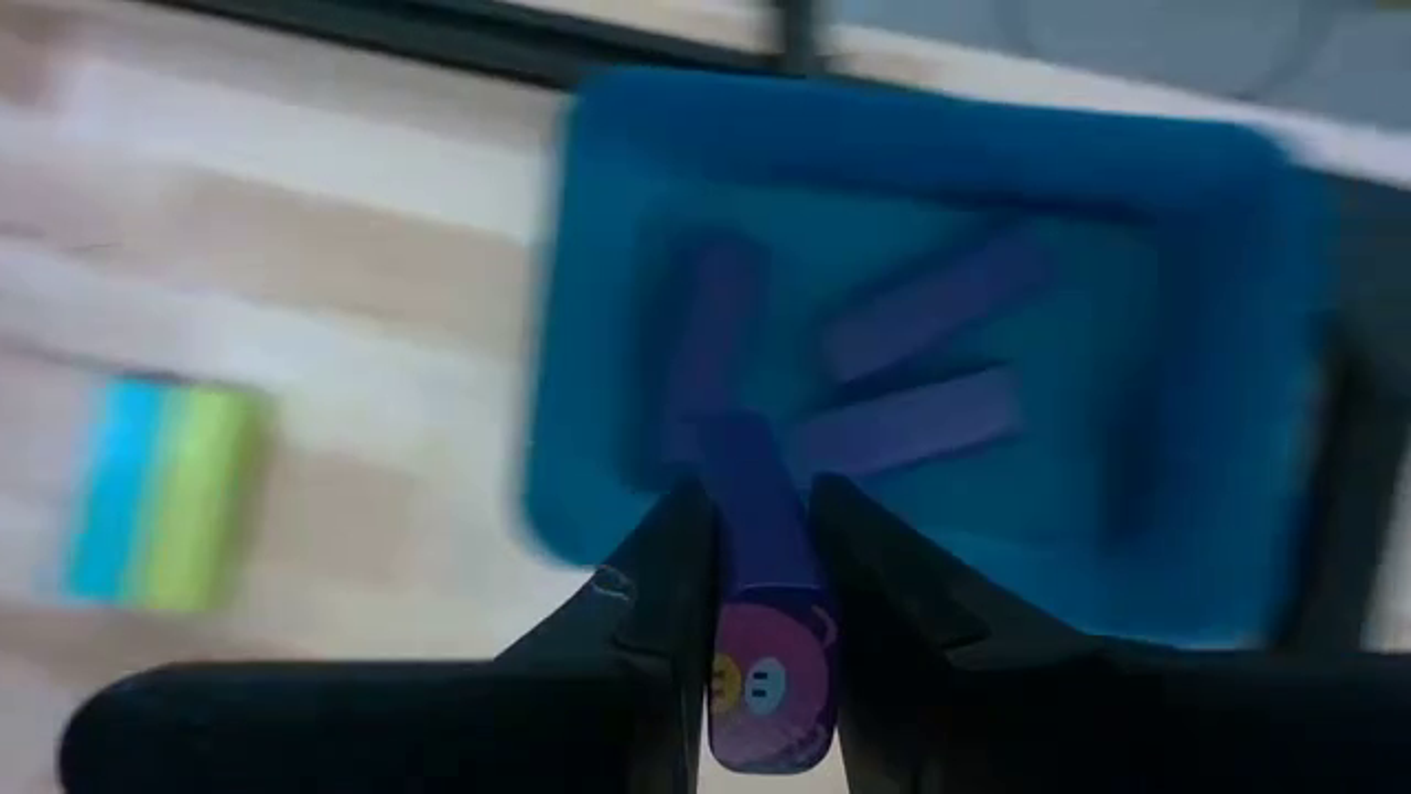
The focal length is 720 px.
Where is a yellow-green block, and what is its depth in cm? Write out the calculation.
Location: (212, 420)
Endpoints: (177, 608), (218, 390)
Apparent span = sqrt((218 - 177)**2 + (608 - 390)**2) = 222 px
Real span ~ 7.4 cm
Depth = focal length * real span / apparent span = 720 * 7.4 / 222 = 24.0 cm
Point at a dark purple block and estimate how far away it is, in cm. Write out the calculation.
Location: (722, 263)
Endpoints: (671, 344), (746, 352)
Apparent span = sqrt((746 - 671)**2 + (352 - 344)**2) = 75 px
Real span ~ 2.6 cm
Depth = focal length * real span / apparent span = 720 * 2.6 / 75 = 25.0 cm
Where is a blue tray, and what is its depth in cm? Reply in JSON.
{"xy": [1125, 514], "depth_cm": 22.3}
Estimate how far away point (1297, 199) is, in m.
0.172
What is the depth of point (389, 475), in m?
0.248
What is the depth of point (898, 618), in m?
0.069
